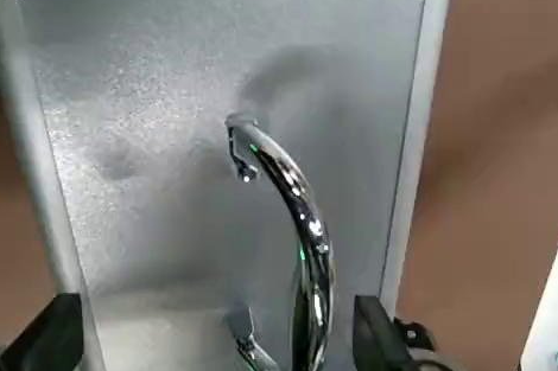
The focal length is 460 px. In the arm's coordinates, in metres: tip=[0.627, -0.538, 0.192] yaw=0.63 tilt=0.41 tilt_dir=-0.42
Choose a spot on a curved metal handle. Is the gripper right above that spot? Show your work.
Curved metal handle: at (311, 264)
Where the gripper would land: (209, 244)
Error right in the image: about 0.029 m
Error up in the image: about 0.017 m, after correcting for the viewing angle (in raw pixels, the point is below the landing spot)
Image right, in the arm's axes = (cos(yaw), sin(yaw)) = (cos(0.63), sin(0.63)) = (0.808, 0.589)
Image up, in the arm's axes = (-sin(yaw), cos(yaw)) = (-0.589, 0.808)
Move = error right * image right + error up * image up = 0.029 * (0.808, 0.589) + 0.017 * (-0.589, 0.808) = (0.013, 0.031) m
Goal = tip + move = (0.627, -0.538) + (0.013, 0.031) = (0.640, -0.507) m
Distance to move = sqrt(0.013^2 + 0.031^2) = 0.034 m
Lined up (within 0.02 m)? 0.034 >= 0.02, so no
